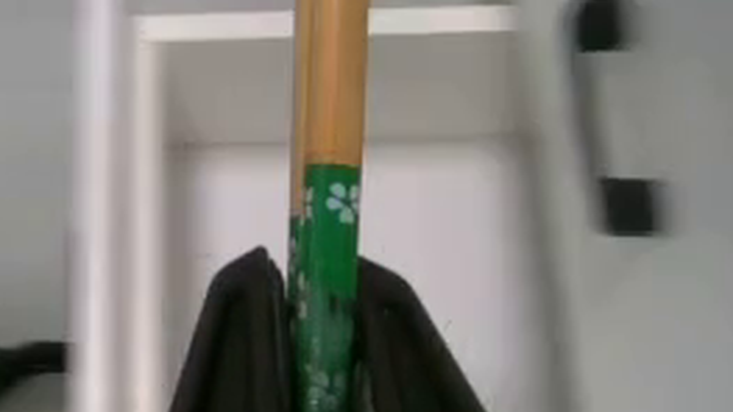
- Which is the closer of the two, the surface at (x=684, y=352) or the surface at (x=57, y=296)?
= surface at (x=684, y=352)
